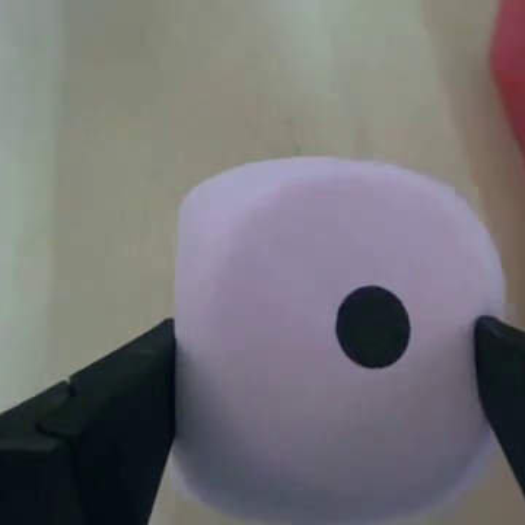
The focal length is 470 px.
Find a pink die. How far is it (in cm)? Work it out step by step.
Location: (339, 270)
Opposite edges: (178, 339), (471, 341)
Size in pixels = √((471 - 178)² + (341 - 339)²) = 293 px
Actual size ≈ 6.0 cm
Depth = focal length × actual size / size in pixels = 470 × 6.0 / 293 = 9.6 cm
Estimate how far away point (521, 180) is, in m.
0.196
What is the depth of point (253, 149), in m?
0.213
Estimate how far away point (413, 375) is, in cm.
9.6
